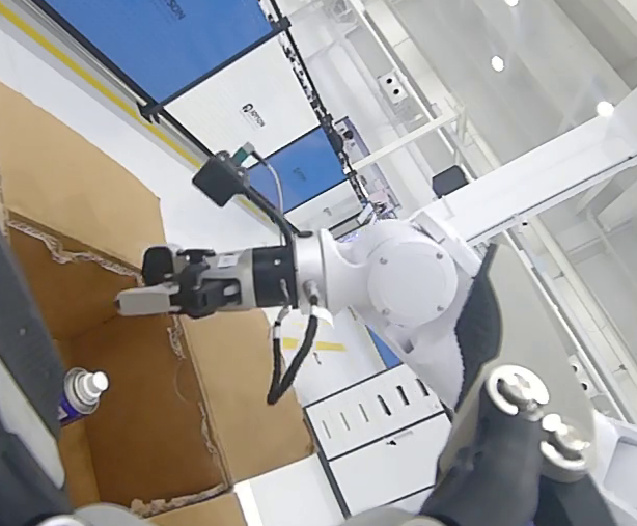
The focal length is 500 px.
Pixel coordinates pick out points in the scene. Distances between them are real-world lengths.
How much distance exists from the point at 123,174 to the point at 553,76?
681.0 centimetres

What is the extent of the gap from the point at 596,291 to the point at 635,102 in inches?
111.93

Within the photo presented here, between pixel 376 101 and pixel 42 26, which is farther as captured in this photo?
pixel 376 101

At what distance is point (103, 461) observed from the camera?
0.541m

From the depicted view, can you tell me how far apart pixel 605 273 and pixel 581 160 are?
95.97 inches

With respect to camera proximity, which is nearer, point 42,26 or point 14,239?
point 14,239

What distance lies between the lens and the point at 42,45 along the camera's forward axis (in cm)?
213.8

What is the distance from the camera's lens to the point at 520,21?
626.1 cm

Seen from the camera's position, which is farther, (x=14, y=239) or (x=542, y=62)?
(x=542, y=62)

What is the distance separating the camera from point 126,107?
282.0 centimetres

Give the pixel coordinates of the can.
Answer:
[82,392]

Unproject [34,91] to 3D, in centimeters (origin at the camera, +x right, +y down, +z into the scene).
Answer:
(-121.8, -73.9, 192.9)

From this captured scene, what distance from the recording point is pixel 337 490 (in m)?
3.124

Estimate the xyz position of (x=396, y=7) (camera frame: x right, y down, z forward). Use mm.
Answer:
(1202, -3872, 7475)

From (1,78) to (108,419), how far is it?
1.797m

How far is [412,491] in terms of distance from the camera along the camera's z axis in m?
3.068

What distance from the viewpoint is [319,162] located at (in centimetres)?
456.6

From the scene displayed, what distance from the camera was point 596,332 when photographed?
6.854 metres
